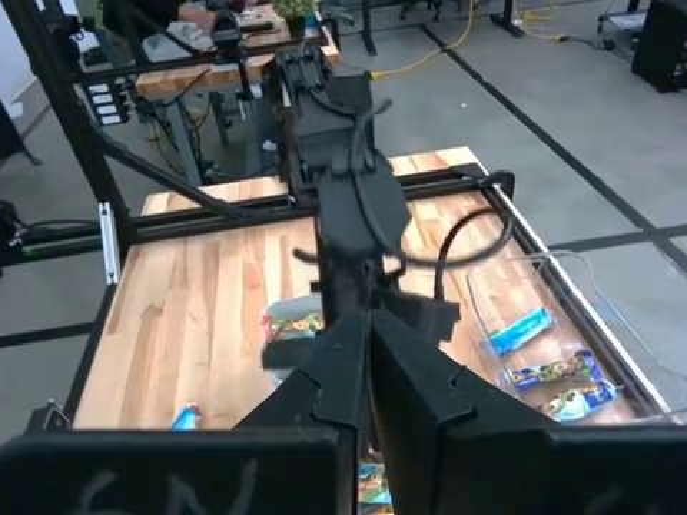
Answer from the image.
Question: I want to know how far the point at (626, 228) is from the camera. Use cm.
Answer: Roughly 214.1 centimetres.

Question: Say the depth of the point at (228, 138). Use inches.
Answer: The depth is 113.1 inches.

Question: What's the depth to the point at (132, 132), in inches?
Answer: Close to 104.2 inches.

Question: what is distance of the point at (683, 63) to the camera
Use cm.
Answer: Roughly 304.4 centimetres from the viewpoint.

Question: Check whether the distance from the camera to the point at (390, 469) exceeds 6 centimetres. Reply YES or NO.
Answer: YES

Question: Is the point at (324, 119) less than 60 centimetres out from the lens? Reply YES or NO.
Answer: YES

